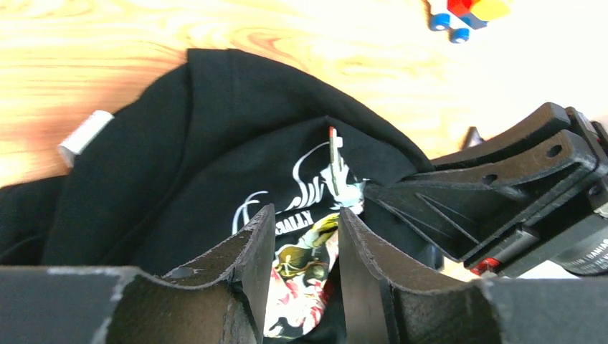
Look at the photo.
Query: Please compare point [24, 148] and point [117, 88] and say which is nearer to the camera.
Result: Point [24, 148]
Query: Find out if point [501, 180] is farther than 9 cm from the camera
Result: Yes
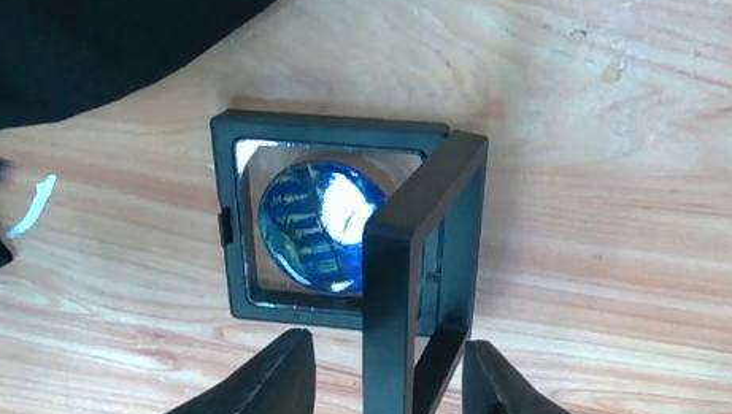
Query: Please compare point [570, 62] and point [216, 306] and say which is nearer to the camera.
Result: Point [570, 62]
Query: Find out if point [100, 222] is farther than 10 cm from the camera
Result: Yes
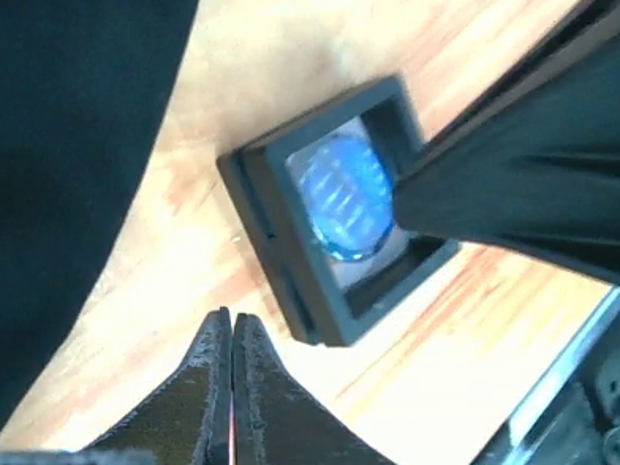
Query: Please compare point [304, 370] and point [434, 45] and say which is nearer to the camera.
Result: Point [304, 370]
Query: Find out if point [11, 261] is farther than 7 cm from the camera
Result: Yes
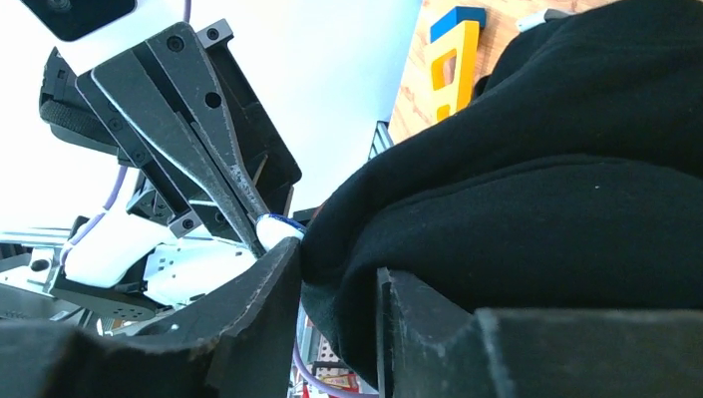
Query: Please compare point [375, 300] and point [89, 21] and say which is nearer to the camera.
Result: Point [375, 300]
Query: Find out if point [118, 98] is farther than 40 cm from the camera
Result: No
